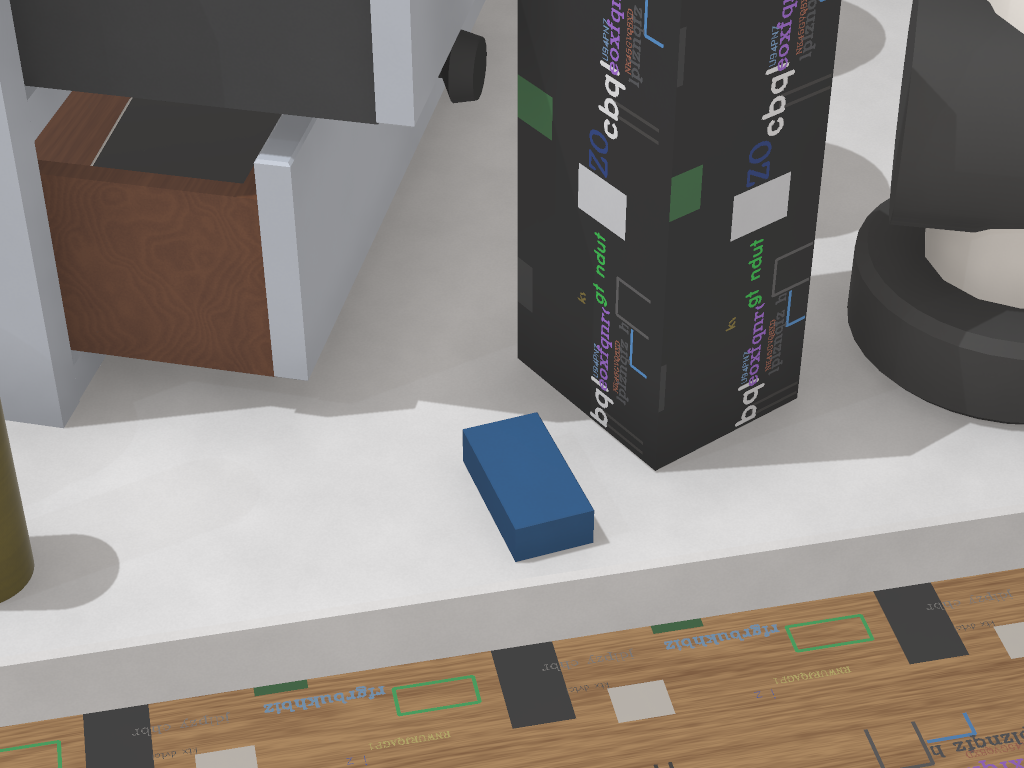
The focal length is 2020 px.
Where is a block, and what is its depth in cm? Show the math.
Pixel: (527, 487)
Edge pixels: (487, 506), (567, 465)
Apparent span = sqrt((567 - 487)^2 + (506 - 465)^2) = 90 px
Actual span: about 2.9 cm
Distance = focal length * actual span / apparent span = 2020 * 2.9 / 90 = 65.1 cm
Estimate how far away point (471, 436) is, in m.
0.665
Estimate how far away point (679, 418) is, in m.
0.666
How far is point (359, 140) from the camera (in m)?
0.712
